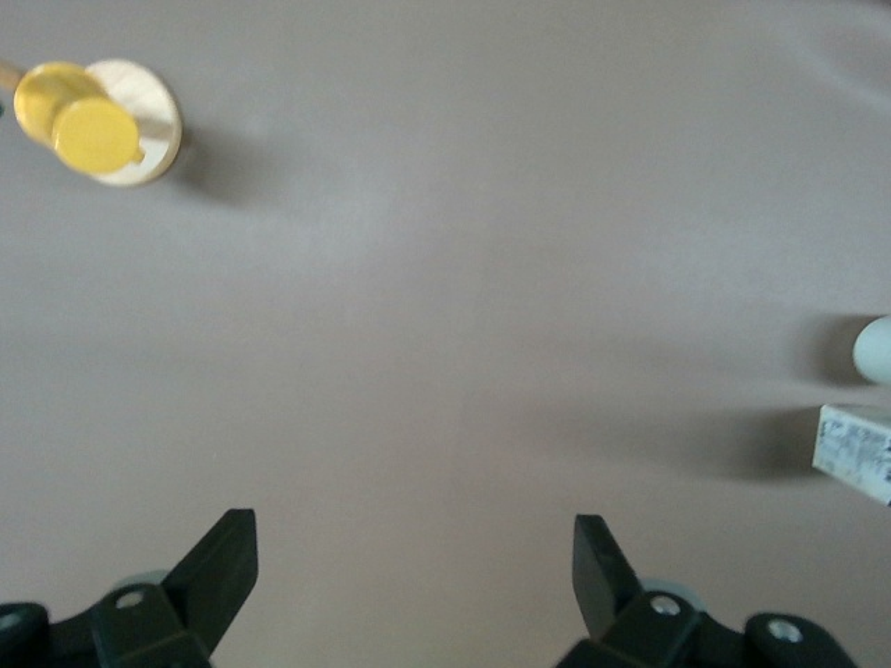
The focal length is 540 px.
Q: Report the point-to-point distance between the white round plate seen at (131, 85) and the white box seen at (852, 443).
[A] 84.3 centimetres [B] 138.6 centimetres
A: [A]
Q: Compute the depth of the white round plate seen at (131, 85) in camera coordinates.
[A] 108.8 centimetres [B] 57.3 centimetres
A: [B]
